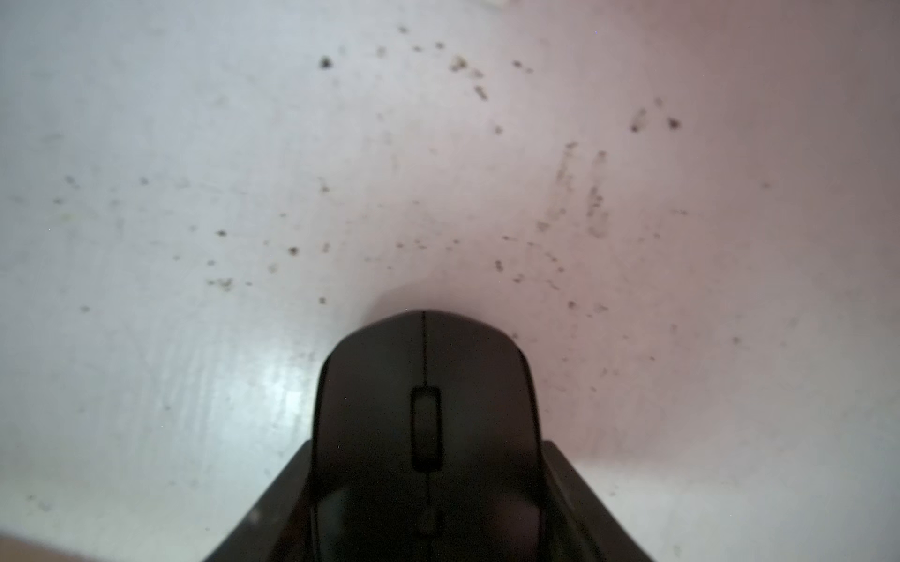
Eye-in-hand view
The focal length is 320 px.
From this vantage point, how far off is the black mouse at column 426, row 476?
6.7 cm
